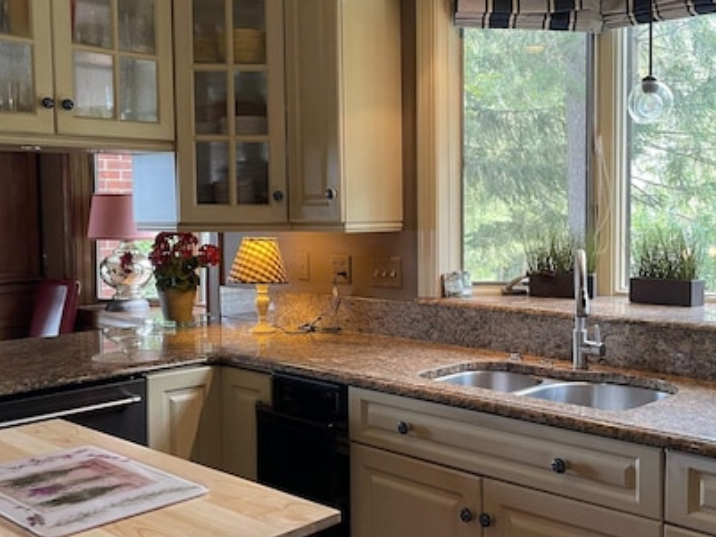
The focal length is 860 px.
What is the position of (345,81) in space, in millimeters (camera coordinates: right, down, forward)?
(-44, -669, 3084)

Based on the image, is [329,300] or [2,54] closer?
[2,54]

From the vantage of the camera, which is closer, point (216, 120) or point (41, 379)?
point (41, 379)

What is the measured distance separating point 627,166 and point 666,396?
102 centimetres

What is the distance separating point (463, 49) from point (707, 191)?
1.03 meters

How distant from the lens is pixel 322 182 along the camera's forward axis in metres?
3.16

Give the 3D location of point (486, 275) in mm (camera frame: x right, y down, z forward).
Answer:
(489, 27, 3259)

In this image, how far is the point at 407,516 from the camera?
2412 millimetres

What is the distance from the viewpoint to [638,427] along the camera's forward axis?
1.87 metres

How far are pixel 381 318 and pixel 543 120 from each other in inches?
37.7

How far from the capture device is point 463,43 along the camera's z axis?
3191 mm

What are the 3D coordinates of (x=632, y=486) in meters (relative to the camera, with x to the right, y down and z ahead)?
(0.61, 0.48, 1.89)

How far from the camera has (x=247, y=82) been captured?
3.31 metres

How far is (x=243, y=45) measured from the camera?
3298 millimetres

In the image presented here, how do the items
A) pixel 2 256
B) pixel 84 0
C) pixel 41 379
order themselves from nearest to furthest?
1. pixel 41 379
2. pixel 84 0
3. pixel 2 256

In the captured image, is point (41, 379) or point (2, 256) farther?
point (2, 256)

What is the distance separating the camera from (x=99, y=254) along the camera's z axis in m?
5.54

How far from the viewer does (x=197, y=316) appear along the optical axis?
12.2ft

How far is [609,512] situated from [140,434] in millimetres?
1509

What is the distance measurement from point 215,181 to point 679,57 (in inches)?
68.9

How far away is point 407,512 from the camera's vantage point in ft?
7.91

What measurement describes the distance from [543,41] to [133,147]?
156 centimetres

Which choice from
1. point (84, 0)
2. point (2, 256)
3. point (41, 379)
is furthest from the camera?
point (2, 256)
